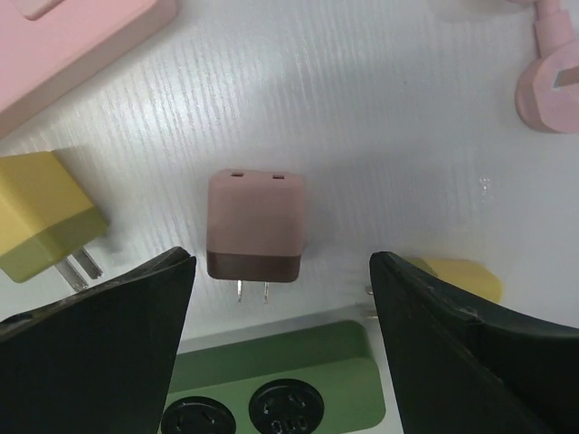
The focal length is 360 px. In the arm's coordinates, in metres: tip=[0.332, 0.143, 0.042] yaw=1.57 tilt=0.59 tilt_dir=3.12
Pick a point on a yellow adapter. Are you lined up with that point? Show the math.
Yellow adapter: at (41, 227)
Where the gripper would land: (281, 256)
Offset right in the image ≈ -0.091 m
Offset up in the image ≈ 0.017 m
Image right, in the arm's axes = (cos(yaw), sin(yaw)) = (cos(1.57), sin(1.57)) = (0.001, 1.000)
Image up, in the arm's axes = (-sin(yaw), cos(yaw)) = (-1.000, 0.001)
Move = offset right × image right + offset up × image up = -0.091 × (0.001, 1.000) + 0.017 × (-1.000, 0.001) = (-0.017, -0.091) m
New position = tip + move = (0.332, 0.143) + (-0.017, -0.091) = (0.315, 0.052) m
Length of the move = √((-0.017)² + (-0.091)²) = 0.093 m
Lined up (within 0.02 m)? 0.093 ≥ 0.02, so no
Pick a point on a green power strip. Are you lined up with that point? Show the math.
Green power strip: at (280, 372)
Where the gripper would land: (281, 256)
Offset right in the image ≈ 0.000 m
Offset up in the image ≈ -0.059 m
Image right, in the arm's axes = (cos(yaw), sin(yaw)) = (cos(1.57), sin(1.57)) = (0.001, 1.000)
Image up, in the arm's axes = (-sin(yaw), cos(yaw)) = (-1.000, 0.001)
Move = offset right × image right + offset up × image up = 0.000 × (0.001, 1.000) + (-0.059) × (-1.000, 0.001) = (0.059, 0.000) m
New position = tip + move = (0.332, 0.143) + (0.059, 0.000) = (0.391, 0.143) m
Length of the move = √(0.059² + 0.000²) = 0.059 m
Lined up (within 0.02 m)? 0.059 ≥ 0.02, so no
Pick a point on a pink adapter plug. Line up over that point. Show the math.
Pink adapter plug: at (253, 227)
Where the gripper would land: (281, 256)
Offset right in the image ≈ -0.012 m
Offset up in the image ≈ 0.013 m
Image right, in the arm's axes = (cos(yaw), sin(yaw)) = (cos(1.57), sin(1.57)) = (0.001, 1.000)
Image up, in the arm's axes = (-sin(yaw), cos(yaw)) = (-1.000, 0.001)
Move = offset right × image right + offset up × image up = -0.012 × (0.001, 1.000) + 0.013 × (-1.000, 0.001) = (-0.013, -0.012) m
New position = tip + move = (0.332, 0.143) + (-0.013, -0.012) = (0.319, 0.131) m
Length of the move = √((-0.013)² + (-0.012)²) = 0.018 m
Already lined up (within 0.02 m)? 0.018 < 0.02, so yes
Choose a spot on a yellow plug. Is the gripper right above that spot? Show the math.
Yellow plug: at (456, 276)
Where the gripper would land: (281, 256)
Offset right in the image ≈ 0.081 m
Offset up in the image ≈ -0.013 m
Image right, in the arm's axes = (cos(yaw), sin(yaw)) = (cos(1.57), sin(1.57)) = (0.001, 1.000)
Image up, in the arm's axes = (-sin(yaw), cos(yaw)) = (-1.000, 0.001)
Move = offset right × image right + offset up × image up = 0.081 × (0.001, 1.000) + (-0.013) × (-1.000, 0.001) = (0.013, 0.081) m
New position = tip + move = (0.332, 0.143) + (0.013, 0.081) = (0.345, 0.224) m
Length of the move = √(0.013² + 0.081²) = 0.082 m
Lined up (within 0.02 m)? 0.082 ≥ 0.02, so no
